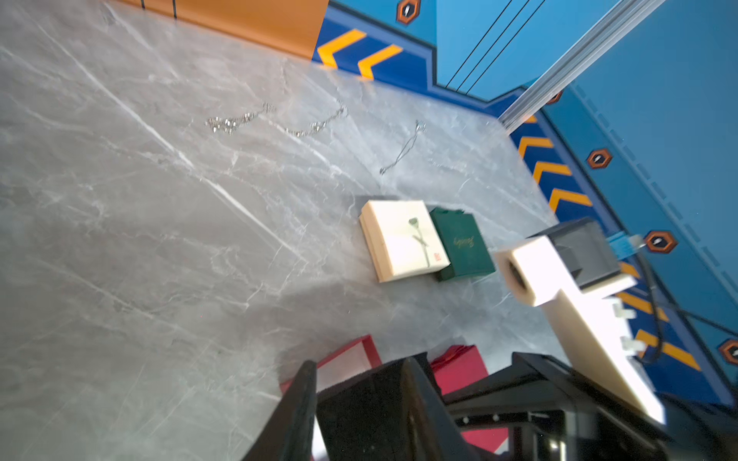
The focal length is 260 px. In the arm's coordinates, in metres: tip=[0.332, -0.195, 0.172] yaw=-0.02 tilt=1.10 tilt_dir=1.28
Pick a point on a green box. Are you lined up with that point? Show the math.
Green box: at (465, 247)
Where the gripper would land, going straight down: (273, 390)
Offset right in the picture ≈ 0.217 m
Offset up in the picture ≈ 0.155 m
Picture right, in the arm's axes = (cos(yaw), sin(yaw)) = (cos(-0.02), sin(-0.02)) = (1.000, -0.020)
Picture up, in the arm's axes = (-sin(yaw), cos(yaw)) = (0.020, 1.000)
Move = offset right · picture right + offset up · picture up = 0.217 · (1.000, -0.020) + 0.155 · (0.020, 1.000) = (0.220, 0.151) m
Target = tip + move = (0.332, -0.195) + (0.220, 0.151) = (0.552, -0.044) m
Length of the move = √(0.220² + 0.151²) = 0.267 m
Lined up (within 0.02 m)? 0.267 ≥ 0.02, so no
